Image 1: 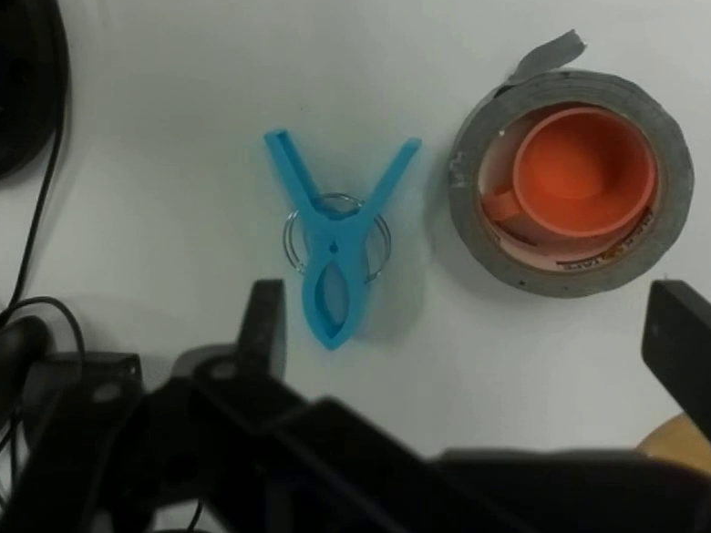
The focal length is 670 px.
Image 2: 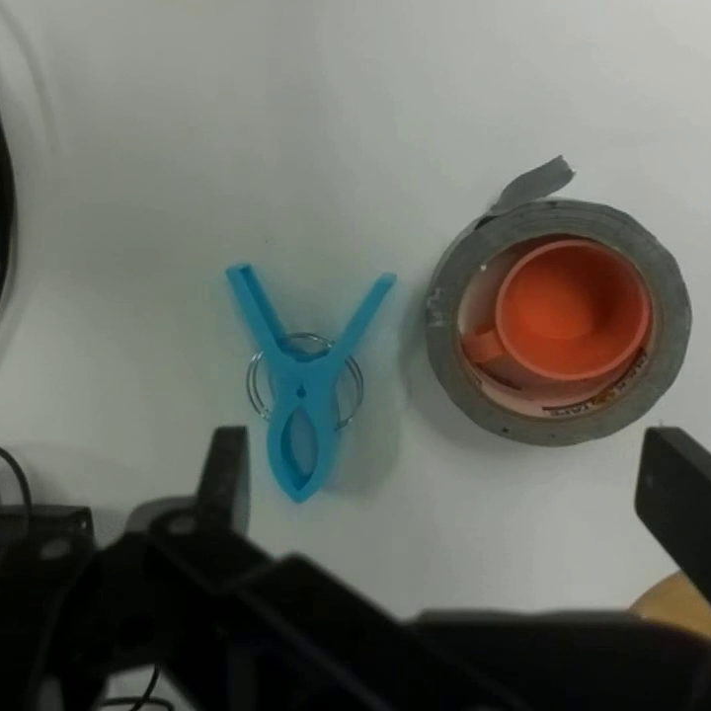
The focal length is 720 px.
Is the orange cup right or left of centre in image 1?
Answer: right
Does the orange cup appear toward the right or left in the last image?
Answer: right
